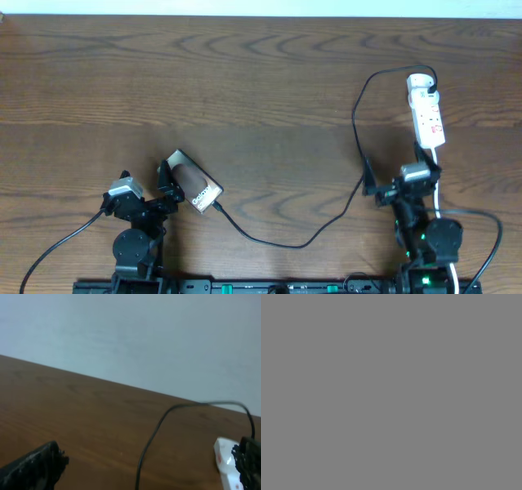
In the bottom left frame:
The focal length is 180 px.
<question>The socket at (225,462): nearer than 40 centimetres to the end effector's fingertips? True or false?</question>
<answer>true</answer>
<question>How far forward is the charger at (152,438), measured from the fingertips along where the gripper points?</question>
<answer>roughly 25.3 centimetres</answer>
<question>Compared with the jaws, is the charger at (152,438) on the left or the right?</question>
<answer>right</answer>
